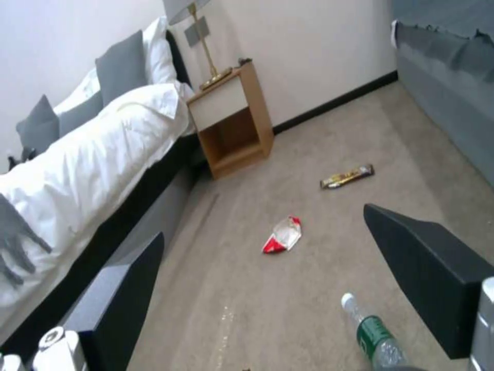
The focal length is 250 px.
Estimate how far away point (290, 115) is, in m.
1.771
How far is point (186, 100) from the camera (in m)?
1.718
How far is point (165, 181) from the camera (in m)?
1.411
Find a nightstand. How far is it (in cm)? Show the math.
Pixel: (234, 150)
Opposite edges: (197, 132), (267, 109)
Size in the image = √((267 − 197)² + (132 − 109)²) = 74 px
Real size ≈ 47.7 cm
Depth = focal length × real size / size in the image = 250 × 47.7 / 74 = 161.1 cm
